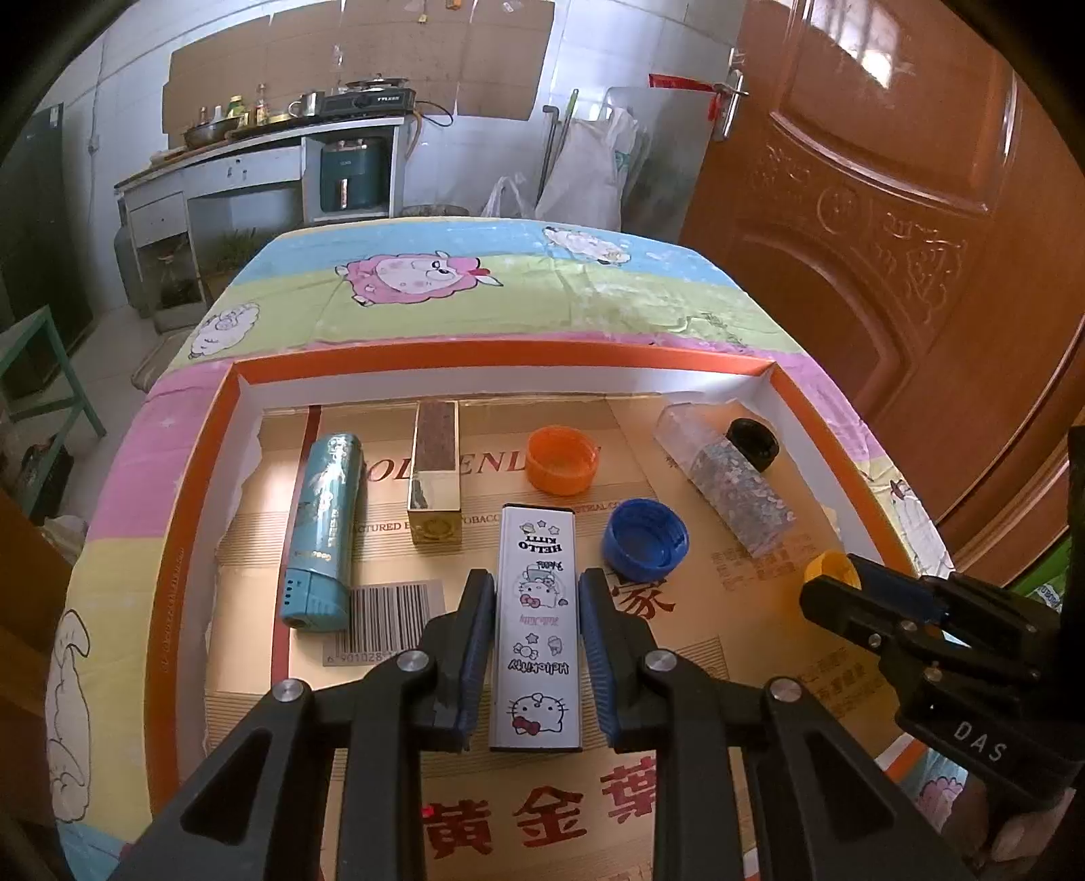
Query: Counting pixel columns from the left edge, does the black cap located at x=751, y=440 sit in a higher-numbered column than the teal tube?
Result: yes
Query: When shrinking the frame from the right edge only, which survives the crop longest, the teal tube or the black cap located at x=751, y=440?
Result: the teal tube
